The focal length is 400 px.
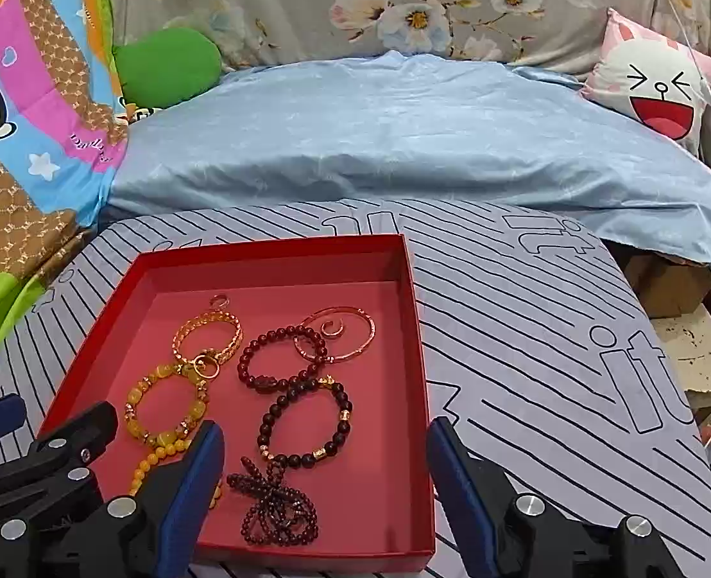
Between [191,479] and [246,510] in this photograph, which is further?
[246,510]

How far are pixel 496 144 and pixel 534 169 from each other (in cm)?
7.4

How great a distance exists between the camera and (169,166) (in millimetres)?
547

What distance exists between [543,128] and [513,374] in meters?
0.562

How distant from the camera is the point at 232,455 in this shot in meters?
0.228

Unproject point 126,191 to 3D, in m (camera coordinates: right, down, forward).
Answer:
(-0.358, -0.164, 0.544)

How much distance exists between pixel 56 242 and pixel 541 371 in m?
0.609

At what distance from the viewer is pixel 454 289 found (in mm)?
338

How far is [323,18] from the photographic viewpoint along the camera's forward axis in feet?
3.331

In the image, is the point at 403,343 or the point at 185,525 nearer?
the point at 185,525

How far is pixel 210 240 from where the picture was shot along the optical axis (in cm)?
43.8

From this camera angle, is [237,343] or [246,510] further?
[237,343]

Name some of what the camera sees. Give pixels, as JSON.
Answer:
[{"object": "cream stool", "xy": [701, 360]}, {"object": "pink-and-white laughing-face pillow", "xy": [656, 81]}]

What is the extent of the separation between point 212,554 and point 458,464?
15.6cm

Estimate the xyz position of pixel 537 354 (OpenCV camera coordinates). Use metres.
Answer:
(0.138, 0.046, 0.276)

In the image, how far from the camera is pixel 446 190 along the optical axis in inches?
20.68

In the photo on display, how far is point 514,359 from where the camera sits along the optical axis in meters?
0.274

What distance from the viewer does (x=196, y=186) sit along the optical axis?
542 mm
